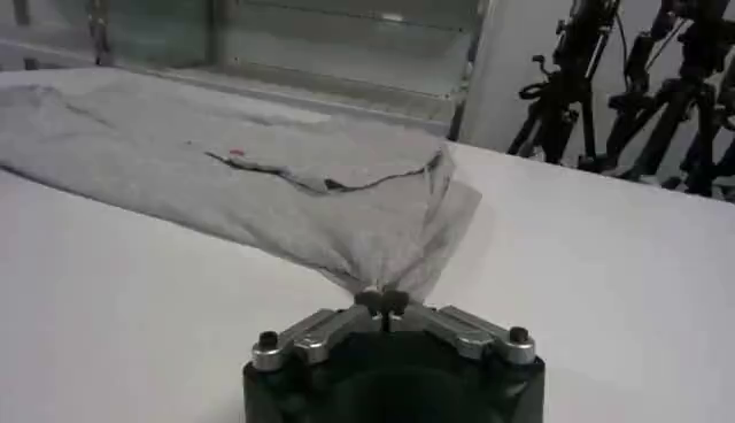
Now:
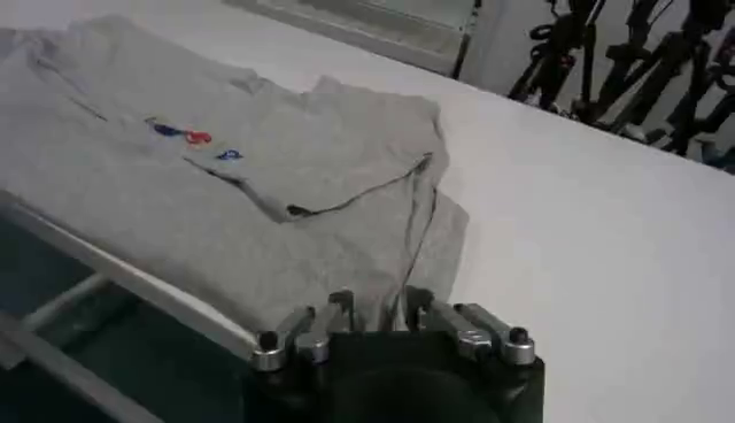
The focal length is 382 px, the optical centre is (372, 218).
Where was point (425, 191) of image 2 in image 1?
moved
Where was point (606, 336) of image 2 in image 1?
out of view
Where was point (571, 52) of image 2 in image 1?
[571, 107]
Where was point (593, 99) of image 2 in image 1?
[600, 153]
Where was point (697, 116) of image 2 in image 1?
[713, 161]
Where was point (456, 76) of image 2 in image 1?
[453, 139]
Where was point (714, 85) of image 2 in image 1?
[722, 127]
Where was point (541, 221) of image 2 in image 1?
[657, 332]
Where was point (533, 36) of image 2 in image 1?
[523, 96]
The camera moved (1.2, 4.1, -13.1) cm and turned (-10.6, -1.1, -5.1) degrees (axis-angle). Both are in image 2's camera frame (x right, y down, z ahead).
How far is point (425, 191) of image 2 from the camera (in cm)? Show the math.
Match in image 1: it moved, so can't triangulate
Estimated depth: about 37.2 cm
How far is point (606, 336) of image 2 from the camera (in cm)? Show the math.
Match in image 1: out of view, so can't triangulate
Estimated depth: about 27.5 cm
